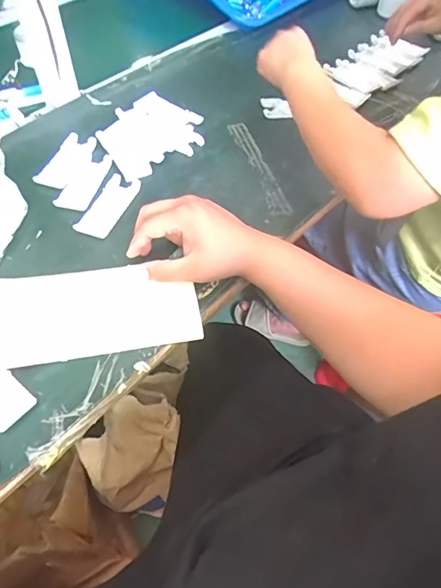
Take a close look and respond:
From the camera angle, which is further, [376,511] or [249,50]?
[249,50]

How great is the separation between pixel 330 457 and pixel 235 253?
21.6 cm

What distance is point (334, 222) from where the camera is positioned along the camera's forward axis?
931mm

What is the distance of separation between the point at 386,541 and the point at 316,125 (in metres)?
0.416

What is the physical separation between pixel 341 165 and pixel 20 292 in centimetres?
37.9

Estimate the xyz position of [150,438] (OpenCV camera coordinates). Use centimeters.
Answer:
(-10.1, 20.8, 63.7)

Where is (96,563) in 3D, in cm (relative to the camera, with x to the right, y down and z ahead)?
(-18.2, 39.6, 65.3)

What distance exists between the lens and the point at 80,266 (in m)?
0.521

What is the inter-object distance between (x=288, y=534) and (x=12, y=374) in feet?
0.947

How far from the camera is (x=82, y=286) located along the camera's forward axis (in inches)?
19.40

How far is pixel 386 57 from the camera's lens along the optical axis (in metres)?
0.789

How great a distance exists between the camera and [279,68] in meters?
0.578

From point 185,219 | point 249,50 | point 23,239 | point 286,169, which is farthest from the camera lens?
point 249,50

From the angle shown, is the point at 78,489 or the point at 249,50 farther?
the point at 249,50

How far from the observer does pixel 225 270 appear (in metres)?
0.469

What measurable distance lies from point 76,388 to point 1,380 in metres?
0.073

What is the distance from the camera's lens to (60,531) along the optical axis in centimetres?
54.7

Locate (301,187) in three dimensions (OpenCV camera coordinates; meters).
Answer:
(0.108, -0.142, 0.591)

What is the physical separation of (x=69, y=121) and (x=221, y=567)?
59.2 cm

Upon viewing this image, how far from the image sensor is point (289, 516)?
0.351m

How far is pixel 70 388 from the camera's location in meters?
0.423

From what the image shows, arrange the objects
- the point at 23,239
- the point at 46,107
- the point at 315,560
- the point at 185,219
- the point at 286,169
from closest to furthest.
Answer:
the point at 315,560 → the point at 185,219 → the point at 23,239 → the point at 286,169 → the point at 46,107

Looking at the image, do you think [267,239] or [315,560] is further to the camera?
[267,239]
